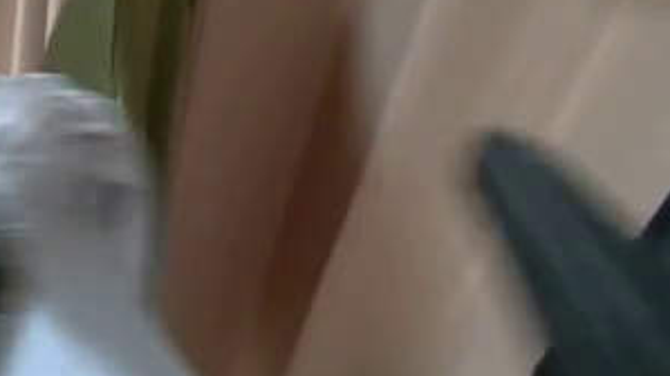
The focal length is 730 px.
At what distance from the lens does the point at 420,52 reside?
553 millimetres

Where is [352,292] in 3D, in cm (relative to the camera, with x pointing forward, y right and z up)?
(67.0, 1.4, -9.4)

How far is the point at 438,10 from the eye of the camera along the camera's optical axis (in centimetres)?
53.3

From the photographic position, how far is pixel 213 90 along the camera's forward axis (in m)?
0.675

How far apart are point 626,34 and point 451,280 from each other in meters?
0.232

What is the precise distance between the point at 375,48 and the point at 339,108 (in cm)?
6.5

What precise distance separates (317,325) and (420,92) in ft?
0.861

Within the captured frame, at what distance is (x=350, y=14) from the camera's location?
1.865 ft

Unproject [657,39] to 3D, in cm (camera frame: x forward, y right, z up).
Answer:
(47.6, 19.1, 9.0)

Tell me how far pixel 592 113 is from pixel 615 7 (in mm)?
69

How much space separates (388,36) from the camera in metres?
0.558

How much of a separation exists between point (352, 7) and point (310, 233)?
0.215 metres

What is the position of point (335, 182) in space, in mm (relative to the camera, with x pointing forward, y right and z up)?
(640, -1, 4)

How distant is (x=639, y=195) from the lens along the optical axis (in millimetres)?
518

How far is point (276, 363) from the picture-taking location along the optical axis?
0.762 meters

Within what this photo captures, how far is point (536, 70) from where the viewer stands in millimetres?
520

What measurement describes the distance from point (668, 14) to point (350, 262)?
1.029 feet

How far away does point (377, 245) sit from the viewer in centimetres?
63.8
